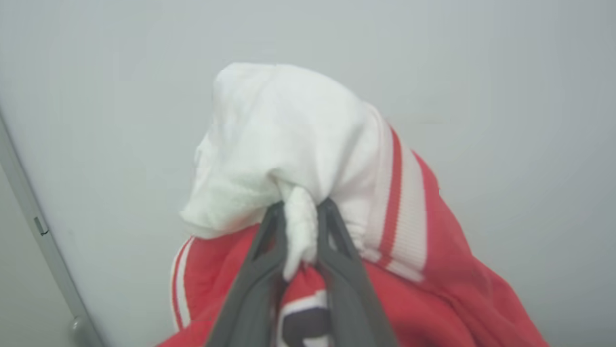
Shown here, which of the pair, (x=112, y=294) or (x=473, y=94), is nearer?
(x=473, y=94)

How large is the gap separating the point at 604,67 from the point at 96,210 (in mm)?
815

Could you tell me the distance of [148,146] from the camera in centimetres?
54.4

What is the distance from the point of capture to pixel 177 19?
471 millimetres

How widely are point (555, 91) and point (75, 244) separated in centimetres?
84.1

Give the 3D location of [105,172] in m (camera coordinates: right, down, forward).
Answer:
(-0.351, -0.001, 0.577)

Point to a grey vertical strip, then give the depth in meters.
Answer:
(9,168), 0.523 meters

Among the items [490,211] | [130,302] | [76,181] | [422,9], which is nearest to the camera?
[422,9]

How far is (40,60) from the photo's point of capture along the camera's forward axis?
52.7cm

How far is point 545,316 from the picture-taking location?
519 millimetres

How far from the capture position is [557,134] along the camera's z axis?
0.429m

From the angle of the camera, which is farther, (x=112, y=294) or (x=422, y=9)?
(x=112, y=294)

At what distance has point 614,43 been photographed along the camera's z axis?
385mm

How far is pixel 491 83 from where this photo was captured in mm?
425

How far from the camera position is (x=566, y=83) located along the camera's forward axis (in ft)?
1.340

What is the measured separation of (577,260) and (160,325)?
76.6 centimetres

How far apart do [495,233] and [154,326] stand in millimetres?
679

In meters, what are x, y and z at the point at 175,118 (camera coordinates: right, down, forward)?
(-0.205, -0.085, 0.520)
